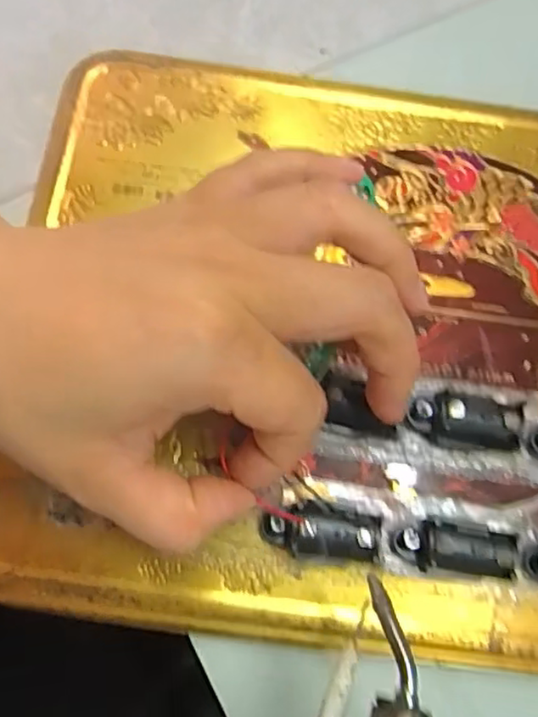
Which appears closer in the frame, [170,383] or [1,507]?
[170,383]

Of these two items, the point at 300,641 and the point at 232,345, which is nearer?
the point at 232,345

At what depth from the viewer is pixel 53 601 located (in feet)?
0.63

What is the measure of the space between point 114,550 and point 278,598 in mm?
51

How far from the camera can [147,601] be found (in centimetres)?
19.0

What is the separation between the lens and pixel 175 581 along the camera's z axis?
192 mm

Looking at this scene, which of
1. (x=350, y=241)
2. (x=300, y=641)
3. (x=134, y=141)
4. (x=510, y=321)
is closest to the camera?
(x=350, y=241)

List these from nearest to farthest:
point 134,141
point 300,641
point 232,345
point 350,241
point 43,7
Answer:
1. point 232,345
2. point 350,241
3. point 300,641
4. point 134,141
5. point 43,7

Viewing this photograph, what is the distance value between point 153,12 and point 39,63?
0.163 feet

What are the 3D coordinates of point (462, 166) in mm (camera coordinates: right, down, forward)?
(69, -68, 231)

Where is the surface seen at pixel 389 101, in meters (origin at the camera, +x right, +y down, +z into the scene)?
(0.045, -0.094, 0.240)

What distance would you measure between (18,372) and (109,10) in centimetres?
18.6

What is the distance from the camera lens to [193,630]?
19.1 cm

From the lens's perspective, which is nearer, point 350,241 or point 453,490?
point 350,241

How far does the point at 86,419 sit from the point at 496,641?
0.13 meters

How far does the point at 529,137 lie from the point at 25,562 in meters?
0.22

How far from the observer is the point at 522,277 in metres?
0.22

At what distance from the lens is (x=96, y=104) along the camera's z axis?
0.778ft

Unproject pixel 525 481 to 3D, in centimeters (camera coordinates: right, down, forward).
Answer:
(8.1, 3.9, 19.9)

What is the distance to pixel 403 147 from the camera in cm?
23.3

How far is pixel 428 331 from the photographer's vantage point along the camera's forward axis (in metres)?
0.21

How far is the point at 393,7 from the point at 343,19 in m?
0.02

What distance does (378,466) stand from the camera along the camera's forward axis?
199 mm
